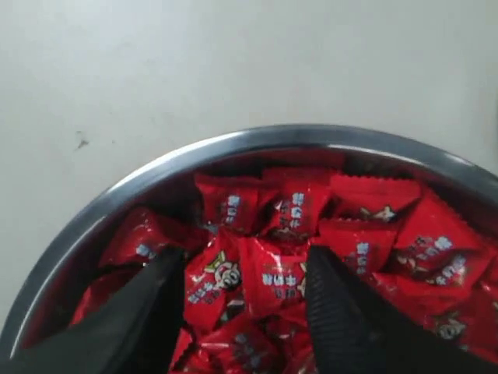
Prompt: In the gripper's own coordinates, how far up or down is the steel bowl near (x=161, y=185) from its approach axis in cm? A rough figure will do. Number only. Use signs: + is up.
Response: +2

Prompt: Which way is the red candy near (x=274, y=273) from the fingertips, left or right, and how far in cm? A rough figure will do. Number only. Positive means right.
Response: +1

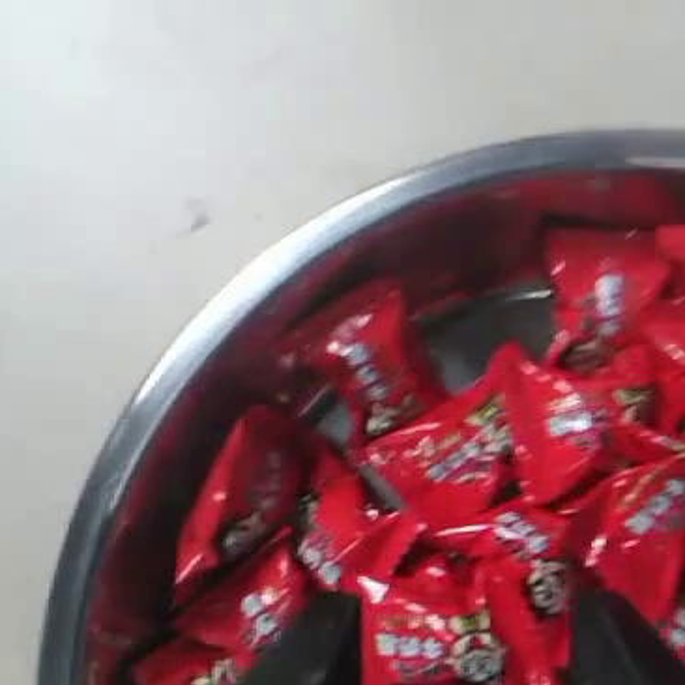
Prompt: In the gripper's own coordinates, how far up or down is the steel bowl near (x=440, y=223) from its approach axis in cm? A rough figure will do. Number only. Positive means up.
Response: +4

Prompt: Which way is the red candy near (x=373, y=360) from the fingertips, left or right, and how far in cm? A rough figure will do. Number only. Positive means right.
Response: -2

